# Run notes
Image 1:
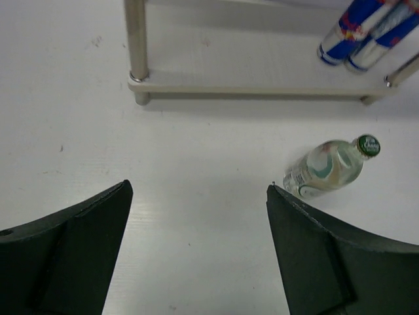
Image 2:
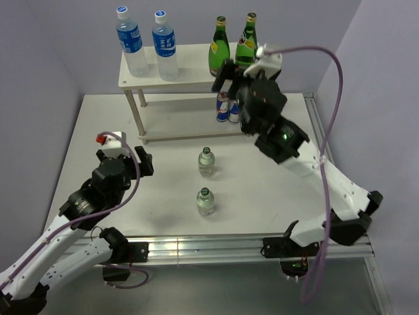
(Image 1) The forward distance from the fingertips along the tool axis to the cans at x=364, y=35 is 0.329 metres.
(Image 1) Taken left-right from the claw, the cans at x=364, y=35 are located 0.248 metres to the right.
